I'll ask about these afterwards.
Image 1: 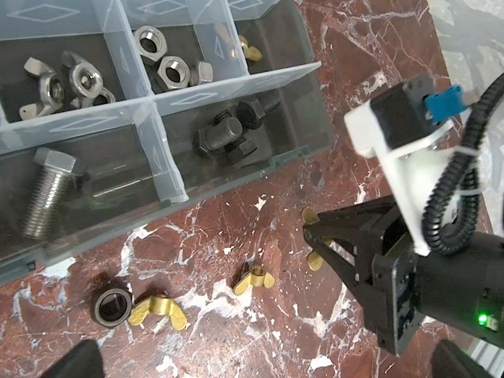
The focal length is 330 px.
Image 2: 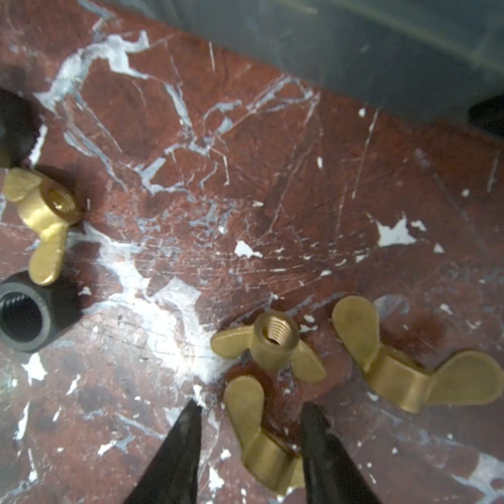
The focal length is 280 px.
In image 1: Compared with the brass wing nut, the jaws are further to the right in the image.
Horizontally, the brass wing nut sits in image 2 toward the right.
